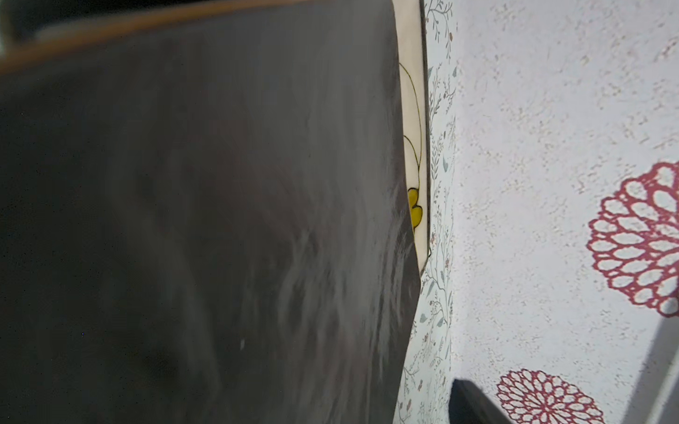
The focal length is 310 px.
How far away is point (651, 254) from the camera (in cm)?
39.8

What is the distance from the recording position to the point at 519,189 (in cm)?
45.7

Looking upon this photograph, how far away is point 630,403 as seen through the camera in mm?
487

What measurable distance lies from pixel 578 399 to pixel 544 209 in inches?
13.38

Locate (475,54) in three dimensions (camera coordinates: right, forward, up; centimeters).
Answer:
(18.1, 42.2, 19.7)

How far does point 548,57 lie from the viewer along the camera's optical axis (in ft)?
1.25

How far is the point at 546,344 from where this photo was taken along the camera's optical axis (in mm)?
531

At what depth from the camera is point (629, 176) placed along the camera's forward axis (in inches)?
14.97

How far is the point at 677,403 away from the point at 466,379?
2.014 ft

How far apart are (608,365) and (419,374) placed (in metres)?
0.30

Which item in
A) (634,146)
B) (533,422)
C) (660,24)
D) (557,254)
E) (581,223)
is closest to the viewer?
(660,24)

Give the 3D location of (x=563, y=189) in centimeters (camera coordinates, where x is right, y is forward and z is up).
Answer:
(30.3, 42.5, 2.9)

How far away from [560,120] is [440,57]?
0.18 meters

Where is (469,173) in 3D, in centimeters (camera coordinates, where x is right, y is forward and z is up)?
(20.1, 48.9, 5.6)

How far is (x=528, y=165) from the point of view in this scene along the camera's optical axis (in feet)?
1.44

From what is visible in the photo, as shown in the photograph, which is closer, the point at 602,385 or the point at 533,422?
the point at 602,385

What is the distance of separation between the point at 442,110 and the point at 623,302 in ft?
1.20

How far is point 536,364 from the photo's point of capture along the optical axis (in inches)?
21.90

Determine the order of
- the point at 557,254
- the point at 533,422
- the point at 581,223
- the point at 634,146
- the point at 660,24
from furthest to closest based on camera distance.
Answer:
1. the point at 533,422
2. the point at 557,254
3. the point at 581,223
4. the point at 634,146
5. the point at 660,24

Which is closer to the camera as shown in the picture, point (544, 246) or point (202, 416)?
point (202, 416)

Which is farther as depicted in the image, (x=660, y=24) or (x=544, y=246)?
(x=544, y=246)

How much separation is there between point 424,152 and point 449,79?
7.35 inches

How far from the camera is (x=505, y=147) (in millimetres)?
446
